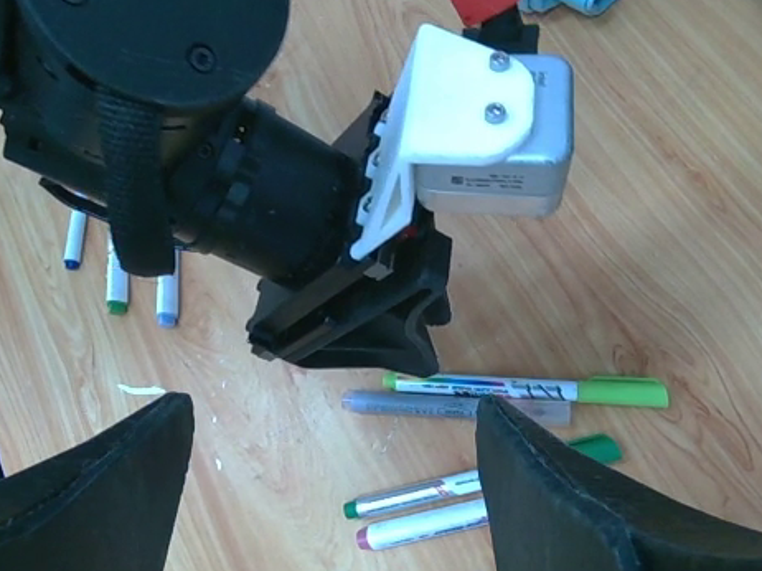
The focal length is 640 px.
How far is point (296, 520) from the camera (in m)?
0.352
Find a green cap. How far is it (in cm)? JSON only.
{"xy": [616, 390], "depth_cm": 31.4}
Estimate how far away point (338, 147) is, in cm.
25.5
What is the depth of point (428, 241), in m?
0.213
